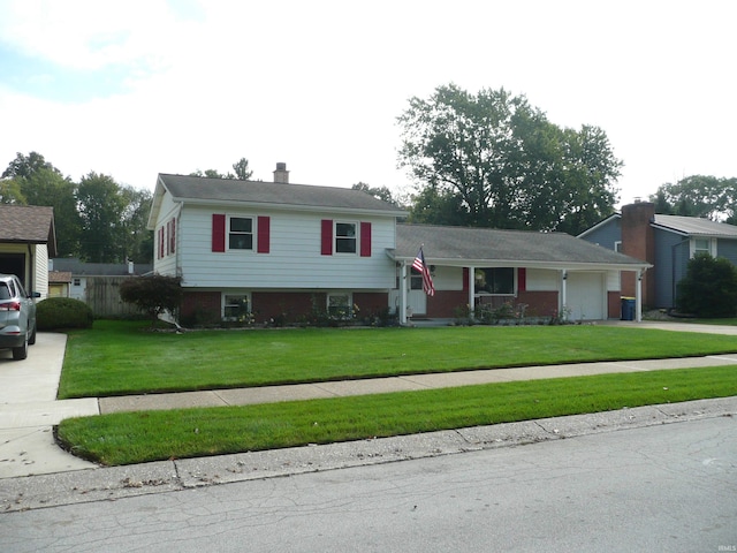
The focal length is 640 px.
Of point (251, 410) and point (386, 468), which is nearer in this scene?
point (386, 468)

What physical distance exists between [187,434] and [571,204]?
1842 inches

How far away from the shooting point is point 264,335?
60.0 feet

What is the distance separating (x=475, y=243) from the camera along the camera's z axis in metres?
27.4

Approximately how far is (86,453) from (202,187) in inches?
666

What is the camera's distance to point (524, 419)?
27.7 feet

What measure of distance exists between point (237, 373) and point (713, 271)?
26982mm

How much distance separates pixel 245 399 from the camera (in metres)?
9.23

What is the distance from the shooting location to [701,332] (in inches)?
824

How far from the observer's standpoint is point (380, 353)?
1415 cm

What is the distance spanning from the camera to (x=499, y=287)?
87.2 ft

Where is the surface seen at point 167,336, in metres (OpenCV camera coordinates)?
(-5.63, 1.69, 18.02)

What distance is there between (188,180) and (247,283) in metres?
4.76

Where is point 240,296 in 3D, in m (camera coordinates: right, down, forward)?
(-4.48, 0.70, 22.42)

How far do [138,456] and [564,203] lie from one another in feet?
153

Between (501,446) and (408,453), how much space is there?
119 centimetres

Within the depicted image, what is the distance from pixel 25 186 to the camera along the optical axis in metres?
65.3

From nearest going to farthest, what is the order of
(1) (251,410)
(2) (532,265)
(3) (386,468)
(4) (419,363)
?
(3) (386,468) < (1) (251,410) < (4) (419,363) < (2) (532,265)

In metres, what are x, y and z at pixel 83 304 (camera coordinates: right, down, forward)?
(-8.90, 0.88, 20.09)

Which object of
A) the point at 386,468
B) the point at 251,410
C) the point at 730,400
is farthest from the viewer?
the point at 730,400

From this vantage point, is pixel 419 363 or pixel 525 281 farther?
pixel 525 281

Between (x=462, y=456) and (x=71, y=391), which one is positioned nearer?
(x=462, y=456)

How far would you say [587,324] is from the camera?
2573cm
